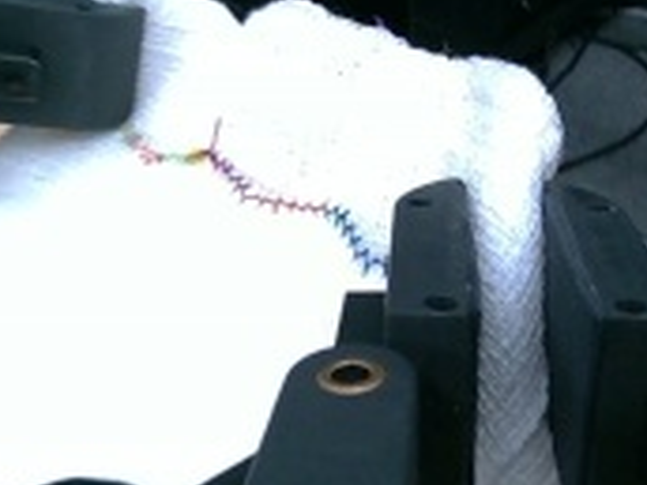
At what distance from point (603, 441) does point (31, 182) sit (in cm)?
12.3

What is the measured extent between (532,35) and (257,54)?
1.563m

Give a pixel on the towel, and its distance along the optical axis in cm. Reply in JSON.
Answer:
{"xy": [107, 340], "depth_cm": 13.1}

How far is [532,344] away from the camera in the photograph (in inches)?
3.66

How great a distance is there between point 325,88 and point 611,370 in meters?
0.080

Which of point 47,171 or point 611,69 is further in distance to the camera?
point 611,69

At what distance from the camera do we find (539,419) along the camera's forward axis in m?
0.091

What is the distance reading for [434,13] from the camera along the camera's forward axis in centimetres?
154.6

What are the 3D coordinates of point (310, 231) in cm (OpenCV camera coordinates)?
(-0.2, -0.2, 13.3)

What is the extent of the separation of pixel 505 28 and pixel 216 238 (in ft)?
4.933

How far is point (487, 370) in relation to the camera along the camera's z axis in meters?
0.092

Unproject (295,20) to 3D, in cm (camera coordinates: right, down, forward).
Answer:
(-0.5, -4.1, 15.1)

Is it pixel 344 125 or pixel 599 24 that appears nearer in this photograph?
pixel 344 125

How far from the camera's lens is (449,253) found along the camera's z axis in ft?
0.275

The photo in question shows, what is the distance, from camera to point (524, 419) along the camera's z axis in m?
0.091

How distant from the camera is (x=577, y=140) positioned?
147.3 cm

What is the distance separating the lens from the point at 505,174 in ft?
0.347

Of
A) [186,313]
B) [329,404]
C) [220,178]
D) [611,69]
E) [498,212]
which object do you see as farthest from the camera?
[611,69]
